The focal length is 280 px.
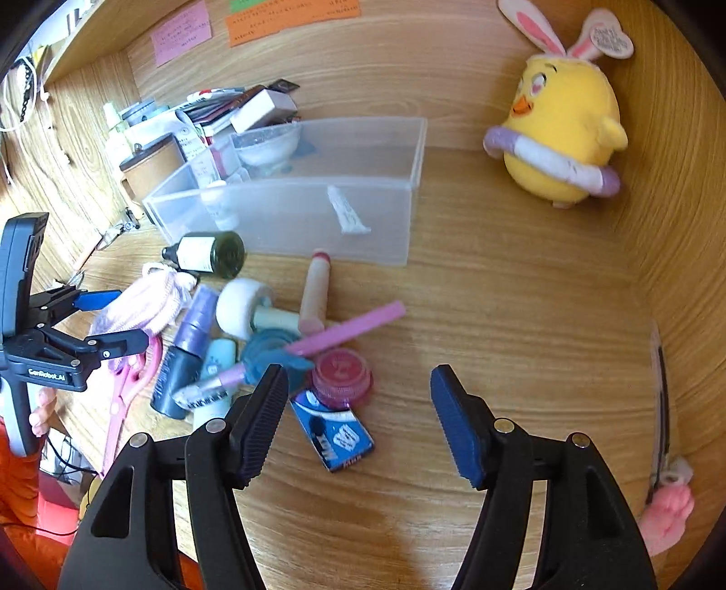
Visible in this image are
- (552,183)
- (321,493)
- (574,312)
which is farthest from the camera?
(552,183)

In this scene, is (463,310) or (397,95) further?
(397,95)

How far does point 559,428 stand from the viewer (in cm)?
11.9

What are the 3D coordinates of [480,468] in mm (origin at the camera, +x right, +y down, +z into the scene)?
(33, 44, 60)

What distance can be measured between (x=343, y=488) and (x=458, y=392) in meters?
0.082

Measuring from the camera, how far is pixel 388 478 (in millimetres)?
120

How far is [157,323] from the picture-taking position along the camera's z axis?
18.2 centimetres

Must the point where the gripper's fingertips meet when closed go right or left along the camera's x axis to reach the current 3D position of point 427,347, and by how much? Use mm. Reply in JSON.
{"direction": "right", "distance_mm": 41}

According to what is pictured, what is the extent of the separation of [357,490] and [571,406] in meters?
0.134

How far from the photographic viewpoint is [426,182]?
0.291 m

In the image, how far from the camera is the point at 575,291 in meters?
0.175

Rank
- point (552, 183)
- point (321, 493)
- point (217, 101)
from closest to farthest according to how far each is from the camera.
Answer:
point (321, 493), point (552, 183), point (217, 101)

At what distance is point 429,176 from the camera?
0.980 feet

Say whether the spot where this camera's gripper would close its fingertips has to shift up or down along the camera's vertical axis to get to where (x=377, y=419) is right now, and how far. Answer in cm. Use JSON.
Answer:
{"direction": "down", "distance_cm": 2.7}

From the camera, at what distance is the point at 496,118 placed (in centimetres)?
29.3

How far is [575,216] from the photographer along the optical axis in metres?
0.232

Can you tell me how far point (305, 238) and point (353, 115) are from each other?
0.867ft

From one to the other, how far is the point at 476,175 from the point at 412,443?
11.92 inches

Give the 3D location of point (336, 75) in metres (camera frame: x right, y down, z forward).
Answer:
(-0.030, -0.320, 0.300)

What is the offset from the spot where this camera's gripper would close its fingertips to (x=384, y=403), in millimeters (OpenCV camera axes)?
(14, 20, 18)

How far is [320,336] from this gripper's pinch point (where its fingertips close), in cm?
3.4

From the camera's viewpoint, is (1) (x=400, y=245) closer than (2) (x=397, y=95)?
Yes

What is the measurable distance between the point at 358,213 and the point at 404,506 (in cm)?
17.4

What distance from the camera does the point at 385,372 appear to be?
6.27 inches

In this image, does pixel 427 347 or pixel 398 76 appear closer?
pixel 427 347

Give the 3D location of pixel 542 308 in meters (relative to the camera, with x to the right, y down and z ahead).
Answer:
(0.133, 0.005, 0.171)

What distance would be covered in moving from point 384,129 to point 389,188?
6.18 inches
